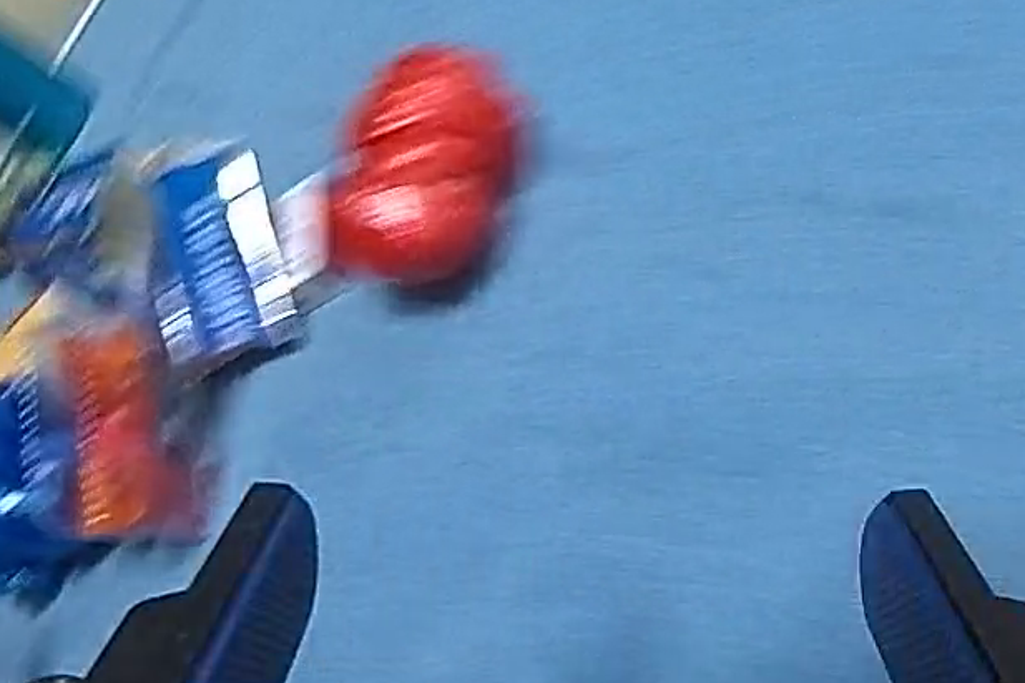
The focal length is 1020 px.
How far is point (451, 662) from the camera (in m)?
0.232
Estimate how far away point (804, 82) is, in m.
0.262
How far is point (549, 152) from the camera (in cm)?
31.0
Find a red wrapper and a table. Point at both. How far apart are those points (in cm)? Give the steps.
Red wrapper: at (434, 163), depth ≈ 28.2 cm
Table: at (808, 55), depth ≈ 26.6 cm
Offset in the image plane ≈ 10.5 cm
Depth offset = 28.2 − 26.6 = 1.6 cm
Distance = √(offset in the image plane² + depth offset²) = √(10.5² + 1.6²) = 10.6 cm
